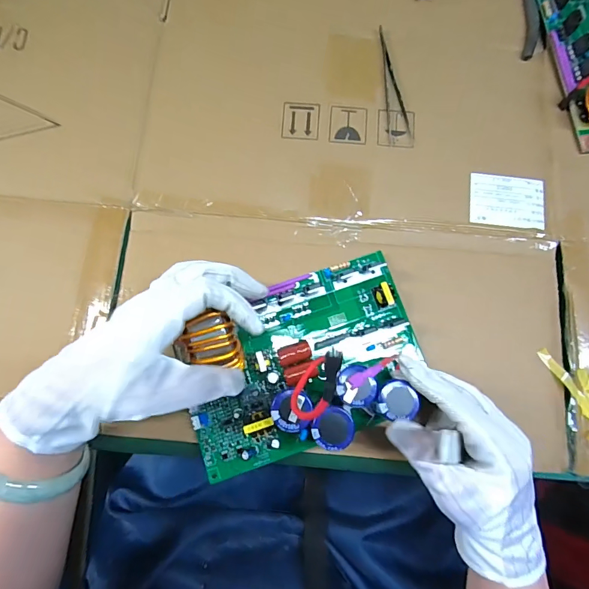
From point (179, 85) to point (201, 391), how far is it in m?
0.311

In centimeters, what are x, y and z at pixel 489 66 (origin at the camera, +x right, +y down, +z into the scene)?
(19.9, -23.2, 39.4)

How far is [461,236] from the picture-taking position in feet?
1.166

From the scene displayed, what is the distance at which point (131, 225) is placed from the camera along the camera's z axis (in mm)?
358

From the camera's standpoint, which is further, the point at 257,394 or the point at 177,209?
the point at 177,209

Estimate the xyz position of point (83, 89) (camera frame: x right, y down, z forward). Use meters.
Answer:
(-0.210, -0.204, 0.385)

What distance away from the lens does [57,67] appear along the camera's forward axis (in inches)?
15.29

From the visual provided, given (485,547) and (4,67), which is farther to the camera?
(4,67)

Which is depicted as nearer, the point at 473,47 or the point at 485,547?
the point at 485,547

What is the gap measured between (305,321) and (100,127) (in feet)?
0.905

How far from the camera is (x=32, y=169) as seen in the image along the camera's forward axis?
372mm

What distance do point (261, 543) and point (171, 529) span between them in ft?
0.279

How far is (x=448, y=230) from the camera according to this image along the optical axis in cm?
35.8

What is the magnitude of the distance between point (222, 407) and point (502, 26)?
0.470 metres

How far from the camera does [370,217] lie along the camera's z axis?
360 mm

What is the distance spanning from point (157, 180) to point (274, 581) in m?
0.383

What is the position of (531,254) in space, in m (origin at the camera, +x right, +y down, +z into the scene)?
(0.216, -0.036, 0.354)

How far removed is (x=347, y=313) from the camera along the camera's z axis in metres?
0.334

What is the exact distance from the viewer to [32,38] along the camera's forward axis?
39.6cm

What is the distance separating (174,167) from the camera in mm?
369

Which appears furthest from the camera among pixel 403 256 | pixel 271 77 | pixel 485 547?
pixel 271 77

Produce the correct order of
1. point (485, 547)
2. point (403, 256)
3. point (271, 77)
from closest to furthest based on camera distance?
point (485, 547)
point (403, 256)
point (271, 77)

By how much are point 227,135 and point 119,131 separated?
10.6cm
